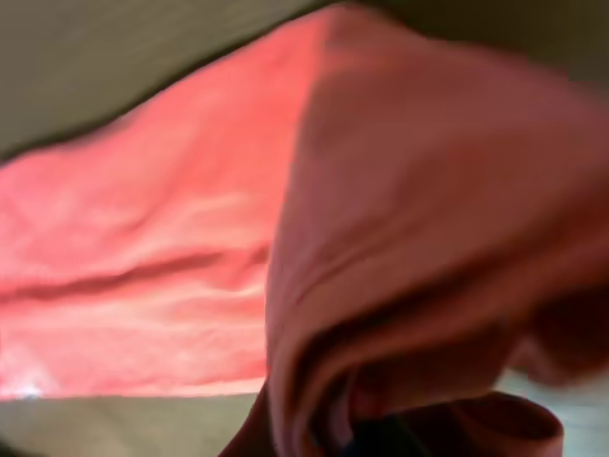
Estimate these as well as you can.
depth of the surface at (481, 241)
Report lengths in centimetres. 14 centimetres
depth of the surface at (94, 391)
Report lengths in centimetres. 33 centimetres
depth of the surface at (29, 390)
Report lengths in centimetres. 37 centimetres
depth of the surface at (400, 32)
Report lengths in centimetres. 14 centimetres
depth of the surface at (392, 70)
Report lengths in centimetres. 15 centimetres
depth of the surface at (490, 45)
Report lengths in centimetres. 14 centimetres
